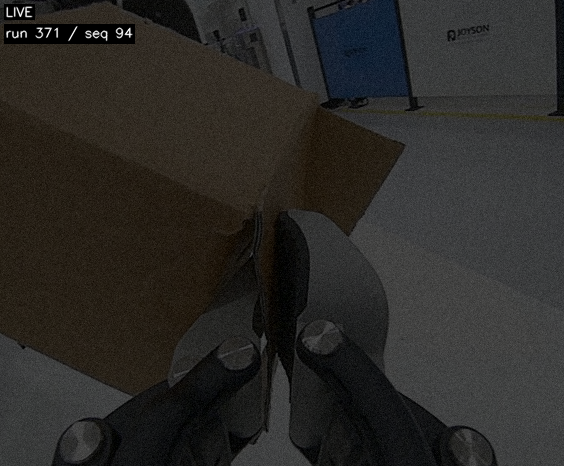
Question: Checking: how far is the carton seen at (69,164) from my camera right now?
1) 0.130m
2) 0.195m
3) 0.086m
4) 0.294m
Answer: 3

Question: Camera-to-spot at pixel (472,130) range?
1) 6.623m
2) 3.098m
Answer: 2

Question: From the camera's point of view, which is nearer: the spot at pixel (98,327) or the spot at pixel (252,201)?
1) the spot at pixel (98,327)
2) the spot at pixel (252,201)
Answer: 2

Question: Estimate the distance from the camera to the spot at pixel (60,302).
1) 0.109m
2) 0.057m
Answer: 1

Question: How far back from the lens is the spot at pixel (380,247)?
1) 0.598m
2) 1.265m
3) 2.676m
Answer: 1

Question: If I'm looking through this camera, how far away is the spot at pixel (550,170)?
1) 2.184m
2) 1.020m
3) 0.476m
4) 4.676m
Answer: 1

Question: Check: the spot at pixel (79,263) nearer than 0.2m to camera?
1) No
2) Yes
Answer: 2

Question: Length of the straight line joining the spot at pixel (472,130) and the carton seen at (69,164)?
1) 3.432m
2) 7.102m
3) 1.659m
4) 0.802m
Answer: 1

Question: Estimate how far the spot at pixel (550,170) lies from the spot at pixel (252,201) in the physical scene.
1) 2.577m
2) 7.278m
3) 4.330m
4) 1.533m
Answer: 1

